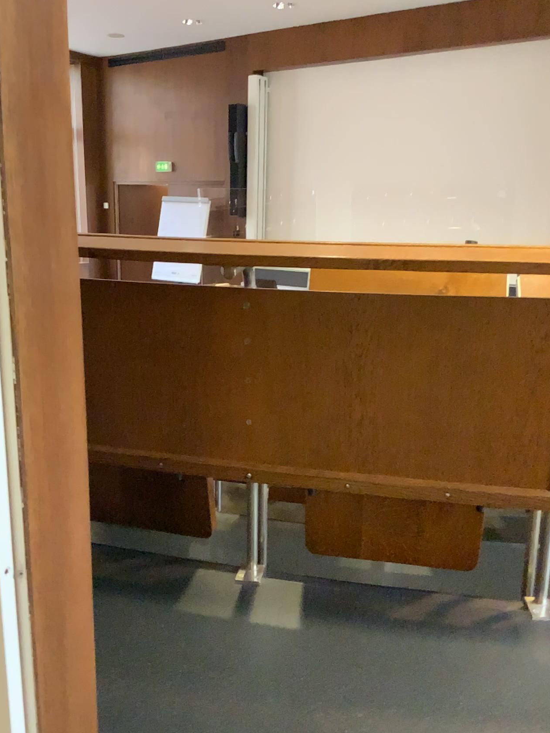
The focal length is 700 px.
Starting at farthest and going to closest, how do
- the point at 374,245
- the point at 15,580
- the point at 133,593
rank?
the point at 133,593 > the point at 374,245 > the point at 15,580

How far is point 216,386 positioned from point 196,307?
0.18 meters

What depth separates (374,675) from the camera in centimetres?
129

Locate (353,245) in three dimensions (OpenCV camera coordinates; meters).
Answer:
(0.15, -0.23, 1.33)

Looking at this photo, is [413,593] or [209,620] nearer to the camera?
[209,620]

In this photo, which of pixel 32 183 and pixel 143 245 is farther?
pixel 143 245

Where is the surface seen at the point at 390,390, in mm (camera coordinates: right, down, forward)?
(241, 49, 1469)

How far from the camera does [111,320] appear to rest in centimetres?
157

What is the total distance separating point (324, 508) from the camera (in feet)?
5.51

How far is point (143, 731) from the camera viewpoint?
1134mm

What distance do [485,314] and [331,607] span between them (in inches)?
27.8

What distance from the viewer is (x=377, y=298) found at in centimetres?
142

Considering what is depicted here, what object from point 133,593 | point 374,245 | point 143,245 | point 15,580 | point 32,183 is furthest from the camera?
point 133,593

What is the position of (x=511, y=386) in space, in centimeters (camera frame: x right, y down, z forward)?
(48, 4, 142)

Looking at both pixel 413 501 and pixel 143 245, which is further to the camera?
pixel 413 501

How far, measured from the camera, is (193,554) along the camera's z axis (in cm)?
214

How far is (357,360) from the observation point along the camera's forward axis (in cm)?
146

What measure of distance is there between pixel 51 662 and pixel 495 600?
3.85 feet

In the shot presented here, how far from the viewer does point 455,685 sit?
127cm

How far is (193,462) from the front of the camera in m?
1.63

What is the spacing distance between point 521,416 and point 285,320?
522mm

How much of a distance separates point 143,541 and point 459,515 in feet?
3.00

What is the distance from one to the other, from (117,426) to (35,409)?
1026 mm
